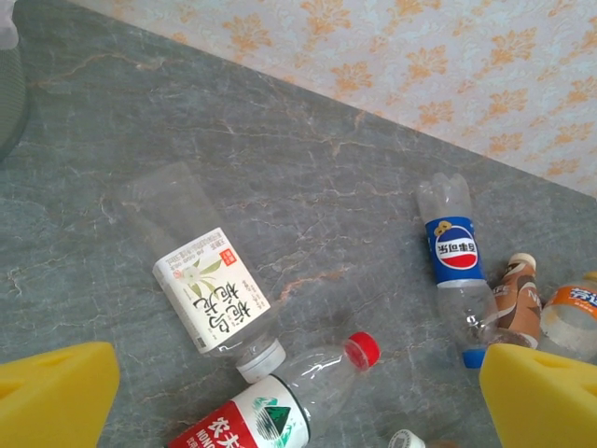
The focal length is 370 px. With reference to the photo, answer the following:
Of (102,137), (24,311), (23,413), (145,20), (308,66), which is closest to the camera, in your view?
(23,413)

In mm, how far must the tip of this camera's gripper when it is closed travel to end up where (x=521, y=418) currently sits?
51

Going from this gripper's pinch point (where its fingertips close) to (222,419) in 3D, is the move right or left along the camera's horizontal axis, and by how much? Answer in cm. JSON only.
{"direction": "left", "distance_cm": 5.2}

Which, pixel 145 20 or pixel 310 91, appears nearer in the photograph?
pixel 145 20

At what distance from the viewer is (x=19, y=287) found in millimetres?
278

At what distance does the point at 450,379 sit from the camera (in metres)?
0.414

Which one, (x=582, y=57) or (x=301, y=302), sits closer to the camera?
(x=301, y=302)

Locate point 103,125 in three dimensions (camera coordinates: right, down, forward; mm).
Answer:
(-185, -96, 352)

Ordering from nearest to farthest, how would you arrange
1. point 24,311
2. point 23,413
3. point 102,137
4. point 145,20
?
point 23,413 → point 24,311 → point 102,137 → point 145,20

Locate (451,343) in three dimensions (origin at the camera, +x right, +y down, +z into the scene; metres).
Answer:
(0.186, 0.140, 0.433)

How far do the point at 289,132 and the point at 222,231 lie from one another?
190 millimetres

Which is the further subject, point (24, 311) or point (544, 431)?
point (24, 311)

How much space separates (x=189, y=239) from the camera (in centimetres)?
31.7

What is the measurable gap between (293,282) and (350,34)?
0.291 metres

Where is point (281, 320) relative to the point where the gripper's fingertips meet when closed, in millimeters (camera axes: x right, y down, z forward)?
(-14, 58, 263)

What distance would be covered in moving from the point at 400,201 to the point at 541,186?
1.123 ft

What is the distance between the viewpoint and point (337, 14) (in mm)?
400

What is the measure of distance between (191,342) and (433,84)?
42.8 cm

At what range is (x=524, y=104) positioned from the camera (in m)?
0.504

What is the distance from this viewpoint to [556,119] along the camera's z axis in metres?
0.527

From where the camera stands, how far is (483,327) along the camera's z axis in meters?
0.401

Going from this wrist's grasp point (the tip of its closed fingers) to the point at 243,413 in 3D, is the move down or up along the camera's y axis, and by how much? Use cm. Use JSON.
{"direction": "down", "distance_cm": 10.0}

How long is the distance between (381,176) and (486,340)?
0.229 m

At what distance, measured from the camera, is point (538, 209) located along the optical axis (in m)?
0.616

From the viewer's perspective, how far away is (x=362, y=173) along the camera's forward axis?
0.473 metres

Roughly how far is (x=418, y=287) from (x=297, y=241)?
0.165 metres

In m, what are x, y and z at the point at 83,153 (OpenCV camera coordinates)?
(-0.194, -0.066, 0.335)
